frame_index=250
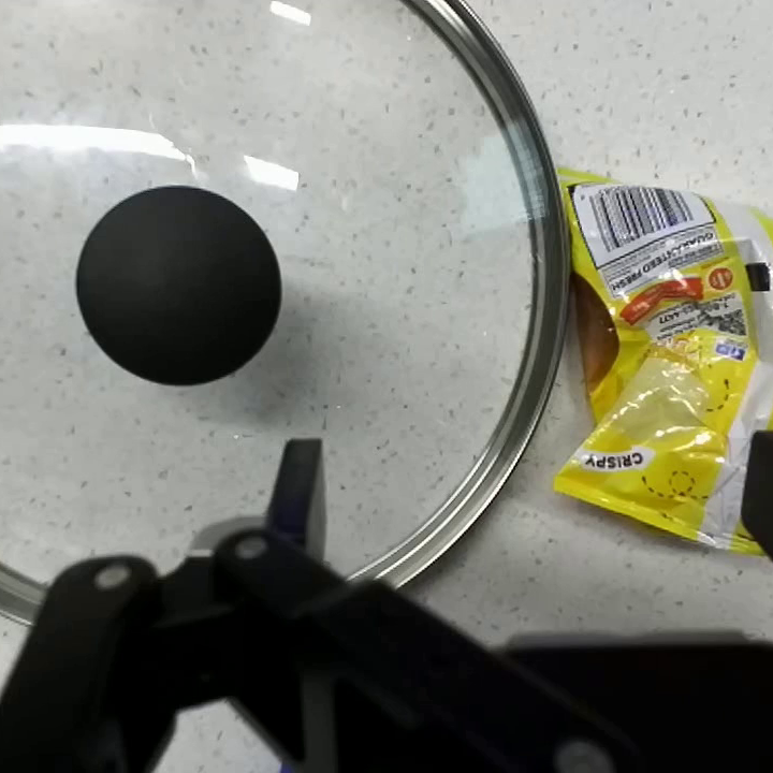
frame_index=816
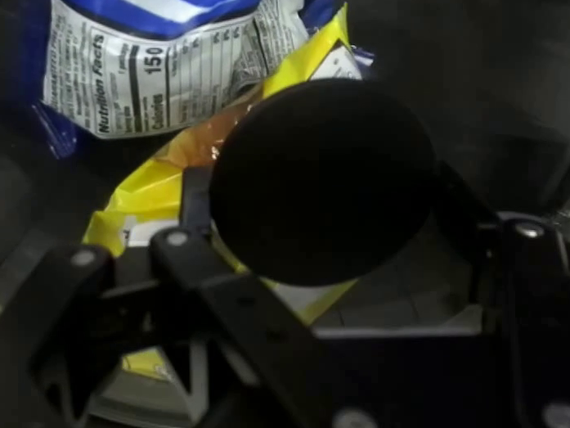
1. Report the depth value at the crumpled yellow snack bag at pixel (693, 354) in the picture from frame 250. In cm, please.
roughly 27.9cm
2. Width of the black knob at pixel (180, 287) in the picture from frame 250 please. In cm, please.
roughly 5.8cm
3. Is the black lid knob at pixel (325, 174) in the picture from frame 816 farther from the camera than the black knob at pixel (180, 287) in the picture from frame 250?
no
